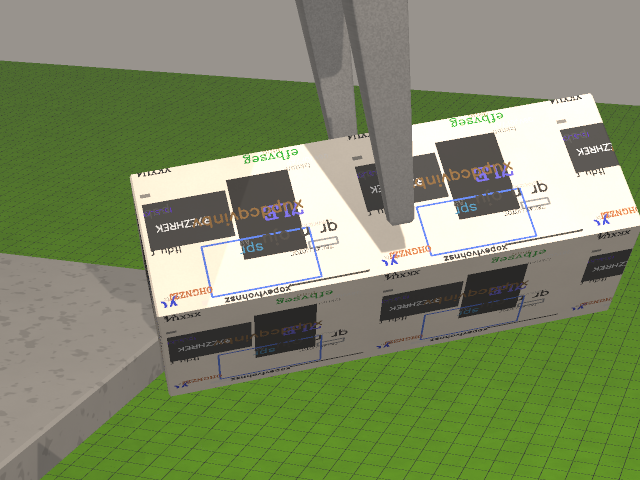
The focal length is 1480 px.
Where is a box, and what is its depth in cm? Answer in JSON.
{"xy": [367, 282], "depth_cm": 60.3}
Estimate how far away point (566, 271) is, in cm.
63.6
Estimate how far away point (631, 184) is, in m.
4.158
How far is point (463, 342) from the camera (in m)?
3.035
